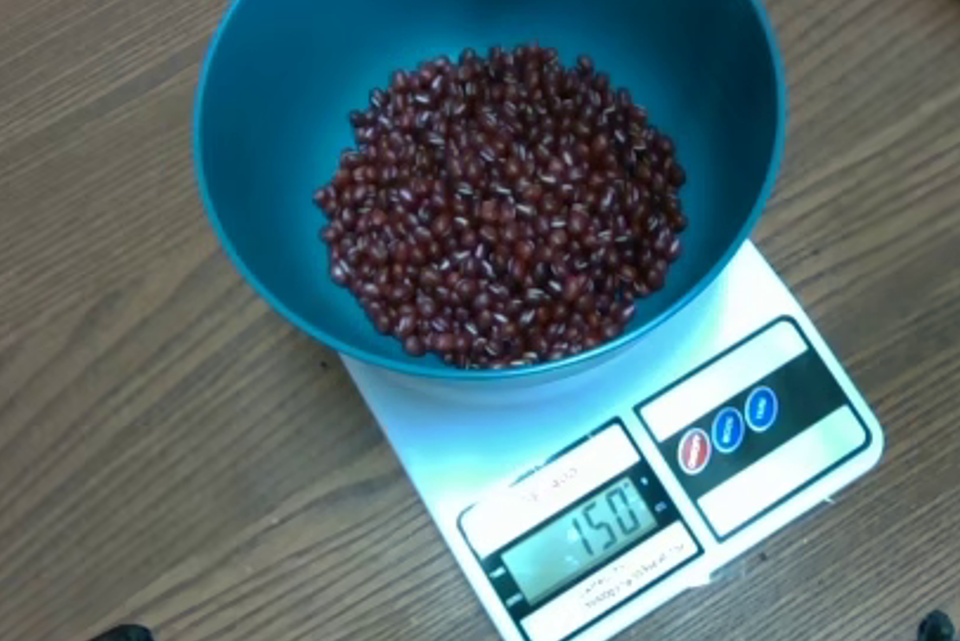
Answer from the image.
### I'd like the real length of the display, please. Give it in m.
Approximately 0.053 m

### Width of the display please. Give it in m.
Approximately 0.021 m

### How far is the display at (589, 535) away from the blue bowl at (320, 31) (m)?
Approximately 0.192 m

